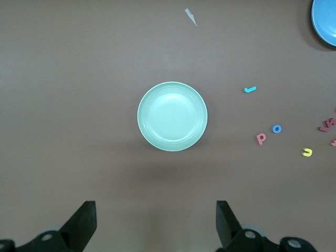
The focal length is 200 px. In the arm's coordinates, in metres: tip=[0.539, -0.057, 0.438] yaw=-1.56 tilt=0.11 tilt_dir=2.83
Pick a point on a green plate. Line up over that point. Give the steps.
Green plate: at (172, 116)
Going straight down, the gripper lands at: (171, 121)
Offset right in the image ≈ 0.003 m
Offset up in the image ≈ 0.013 m
Image right, in the arm's axes = (cos(yaw), sin(yaw)) = (cos(-1.56), sin(-1.56)) = (0.011, -1.000)
Image up, in the arm's axes = (-sin(yaw), cos(yaw)) = (1.000, 0.011)
Move = offset right * image right + offset up * image up = 0.003 * (0.011, -1.000) + 0.013 * (1.000, 0.011) = (0.013, -0.003) m
Target = tip + move = (0.539, -0.057) + (0.013, -0.003) = (0.552, -0.060) m
Length of the move = sqrt(0.013^2 + (-0.003)^2) = 0.013 m
Already lined up (within 0.02 m)? 0.013 < 0.02, so yes
